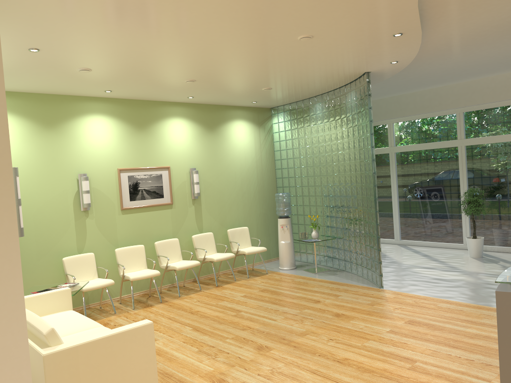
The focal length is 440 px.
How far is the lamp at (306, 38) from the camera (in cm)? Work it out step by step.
Edge pixels: (297, 38), (313, 37)
Physical span ≈ 16.6 cm
Span in pixels = √((313 − 297)² + (38 − 37)²) = 16 px
Distance from the camera = focal length × physical span ÷ span in pixels = 440 × 16.6 ÷ 16 = 456.5 cm
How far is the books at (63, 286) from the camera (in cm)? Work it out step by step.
Edge pixels: (48, 287), (79, 284)
Physical span ≈ 40.6 cm
Span in pixels = √((79 − 48)² + (287 − 284)²) = 31 px
Distance from the camera = focal length × physical span ÷ span in pixels = 440 × 40.6 ÷ 31 = 576.3 cm
